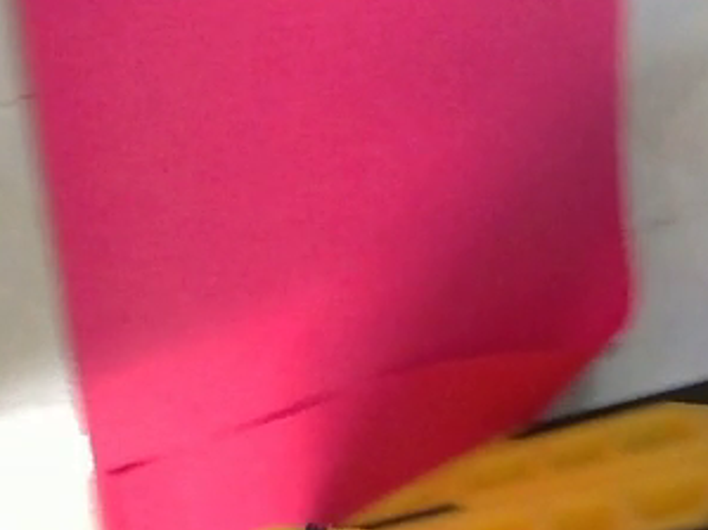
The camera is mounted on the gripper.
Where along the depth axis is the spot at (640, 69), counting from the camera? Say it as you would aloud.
fifteen centimetres

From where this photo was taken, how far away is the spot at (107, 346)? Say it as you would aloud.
eleven centimetres

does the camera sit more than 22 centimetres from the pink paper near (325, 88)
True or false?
false

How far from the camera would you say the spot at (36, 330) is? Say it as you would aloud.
eleven centimetres

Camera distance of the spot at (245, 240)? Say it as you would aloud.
twelve centimetres

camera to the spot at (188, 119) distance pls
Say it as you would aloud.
eleven centimetres

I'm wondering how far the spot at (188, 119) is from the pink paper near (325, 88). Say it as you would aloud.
two centimetres

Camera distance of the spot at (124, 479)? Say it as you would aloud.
twelve centimetres

